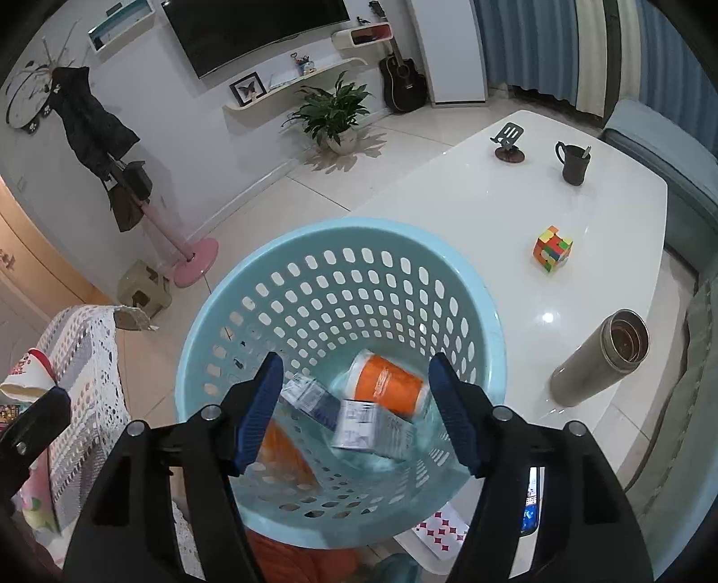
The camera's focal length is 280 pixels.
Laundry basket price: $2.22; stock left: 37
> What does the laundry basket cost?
$2.22
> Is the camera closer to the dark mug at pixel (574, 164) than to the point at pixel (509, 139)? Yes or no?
yes
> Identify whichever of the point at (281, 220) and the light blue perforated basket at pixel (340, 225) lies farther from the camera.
the point at (281, 220)
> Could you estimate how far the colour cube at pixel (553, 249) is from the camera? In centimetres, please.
39.8 centimeters
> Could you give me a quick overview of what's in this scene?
This is a living room with a glossy white table, pale tiled floor and a screen mounted on the wall. A gripper is at a light blue basket holding a few small boxes and an orange and white container. A guitar, a potted plant and a coat stand are in the background.
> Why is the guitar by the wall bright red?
It isn't red; it's black.
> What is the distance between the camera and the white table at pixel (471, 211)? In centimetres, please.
56.4 centimeters
